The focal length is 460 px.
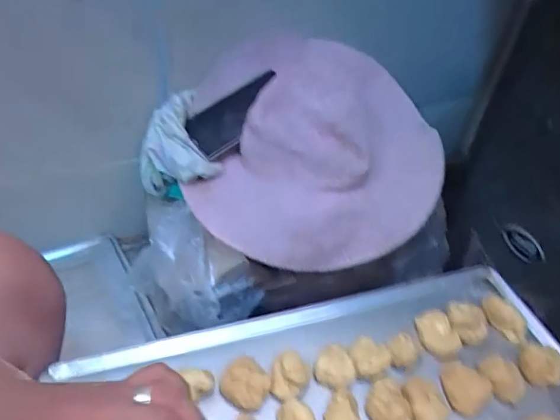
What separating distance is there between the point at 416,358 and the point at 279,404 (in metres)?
0.128

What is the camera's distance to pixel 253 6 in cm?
49.3

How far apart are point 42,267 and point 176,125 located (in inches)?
10.29

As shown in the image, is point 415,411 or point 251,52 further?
point 251,52

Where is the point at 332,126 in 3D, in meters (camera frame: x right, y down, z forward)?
(0.064, -0.101, 0.564)

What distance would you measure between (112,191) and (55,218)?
0.305 feet

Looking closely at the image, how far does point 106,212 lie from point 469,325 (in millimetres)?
559

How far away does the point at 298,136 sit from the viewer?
0.578 meters

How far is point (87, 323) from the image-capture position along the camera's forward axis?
2.247ft

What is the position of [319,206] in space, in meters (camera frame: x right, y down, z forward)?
(0.048, -0.004, 0.566)

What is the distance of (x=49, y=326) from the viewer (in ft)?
1.376

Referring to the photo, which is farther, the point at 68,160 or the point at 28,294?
the point at 68,160

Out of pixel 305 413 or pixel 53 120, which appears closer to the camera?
pixel 305 413

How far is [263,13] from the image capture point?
522 mm

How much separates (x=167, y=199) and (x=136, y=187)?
93mm

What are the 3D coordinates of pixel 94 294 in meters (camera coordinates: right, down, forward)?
(-0.278, 0.126, 0.695)

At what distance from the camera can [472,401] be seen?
0.376 metres

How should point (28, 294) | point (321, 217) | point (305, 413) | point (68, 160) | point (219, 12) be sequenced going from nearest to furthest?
point (305, 413)
point (28, 294)
point (219, 12)
point (321, 217)
point (68, 160)

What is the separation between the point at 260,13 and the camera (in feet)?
1.706

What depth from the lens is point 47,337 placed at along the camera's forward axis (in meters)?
0.415

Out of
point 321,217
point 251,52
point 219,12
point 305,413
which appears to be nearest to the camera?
point 305,413

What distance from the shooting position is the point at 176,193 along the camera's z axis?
656 millimetres

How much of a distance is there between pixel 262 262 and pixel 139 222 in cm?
29.2
